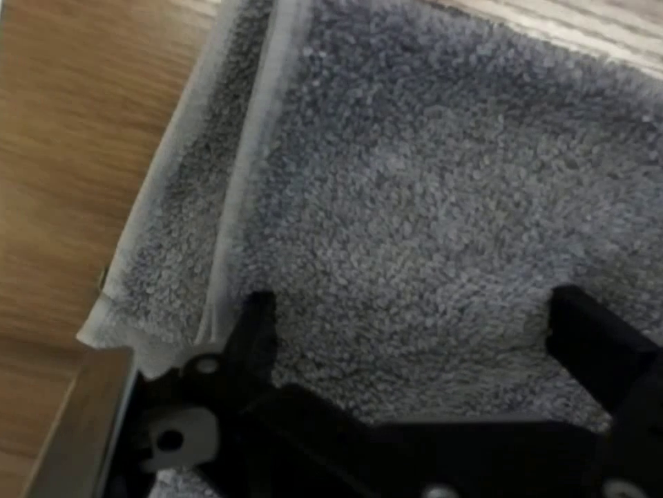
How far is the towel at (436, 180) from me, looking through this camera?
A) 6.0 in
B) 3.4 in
A
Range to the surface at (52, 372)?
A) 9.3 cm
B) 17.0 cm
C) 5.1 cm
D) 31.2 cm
B
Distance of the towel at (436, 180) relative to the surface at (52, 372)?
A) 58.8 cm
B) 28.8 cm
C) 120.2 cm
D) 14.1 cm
D
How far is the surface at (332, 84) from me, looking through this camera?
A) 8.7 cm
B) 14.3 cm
B
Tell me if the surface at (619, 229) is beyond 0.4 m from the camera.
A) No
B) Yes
A
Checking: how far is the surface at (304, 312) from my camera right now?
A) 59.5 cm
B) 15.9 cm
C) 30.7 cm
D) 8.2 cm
B
